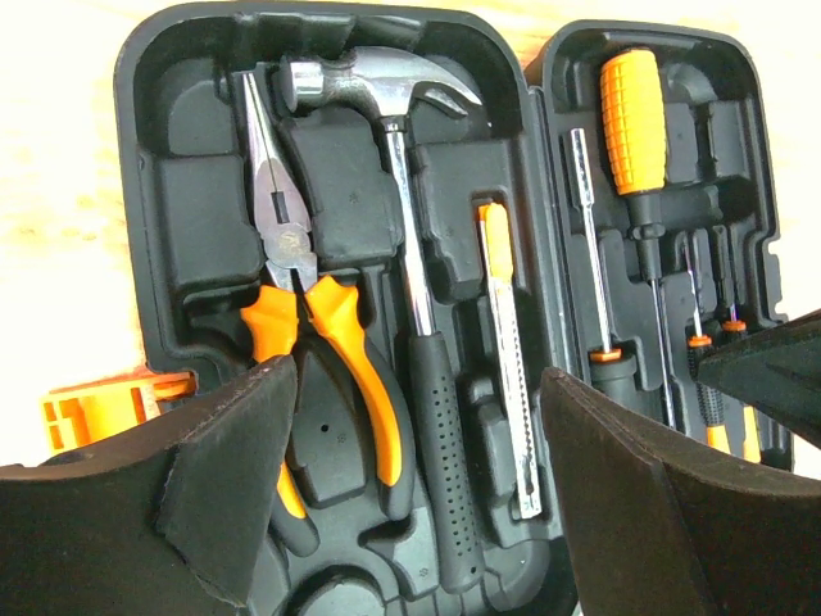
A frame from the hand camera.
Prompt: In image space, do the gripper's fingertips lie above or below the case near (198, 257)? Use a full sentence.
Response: In the photo, the gripper's fingertips are below the case near (198, 257).

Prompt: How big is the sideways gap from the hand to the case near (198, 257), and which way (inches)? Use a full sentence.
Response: Compared with the fingertips, the case near (198, 257) sits off to the side by 2.7 inches to the left.

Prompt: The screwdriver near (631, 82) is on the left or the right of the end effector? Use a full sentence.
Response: To center on the screwdriver near (631, 82), the arm must translate right.

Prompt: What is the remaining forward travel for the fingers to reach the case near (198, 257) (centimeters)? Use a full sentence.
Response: The gripper's remaining advance to be level with the case near (198, 257) is 2.8 centimeters.

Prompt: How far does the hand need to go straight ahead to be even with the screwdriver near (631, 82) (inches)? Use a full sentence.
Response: Along the gripper's pointing direction, the screwdriver near (631, 82) lies ahead of the fingertips by 5.6 inches.

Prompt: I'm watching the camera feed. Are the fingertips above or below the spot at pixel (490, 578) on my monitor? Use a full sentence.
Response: In the image, the fingertips are above the spot at pixel (490, 578).

